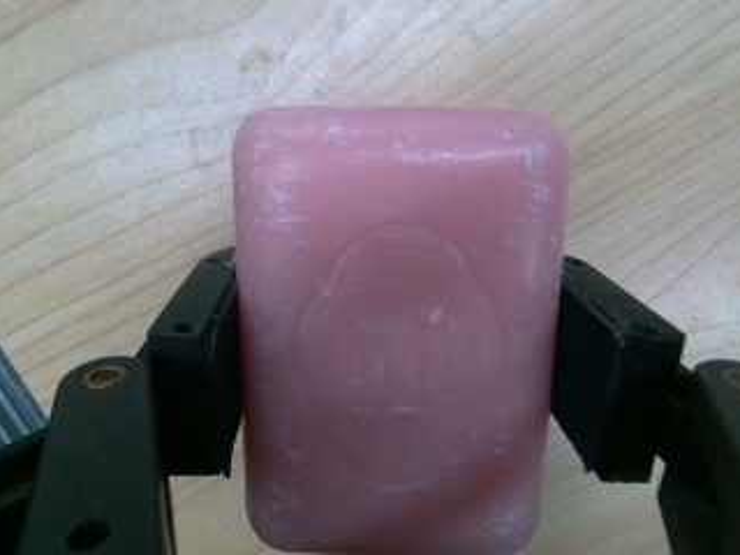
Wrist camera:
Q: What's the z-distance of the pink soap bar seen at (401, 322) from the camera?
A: Roughly 3.2 inches.
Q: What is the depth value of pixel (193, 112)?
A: Roughly 4.5 inches.
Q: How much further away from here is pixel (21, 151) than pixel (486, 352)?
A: Roughly 1.2 inches.
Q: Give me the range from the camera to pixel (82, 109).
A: Roughly 4.4 inches.
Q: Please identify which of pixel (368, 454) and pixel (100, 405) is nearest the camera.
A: Pixel (100, 405).
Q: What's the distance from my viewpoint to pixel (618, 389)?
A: Roughly 3.0 inches.
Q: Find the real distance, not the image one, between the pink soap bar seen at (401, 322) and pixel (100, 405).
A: Roughly 1.8 inches.
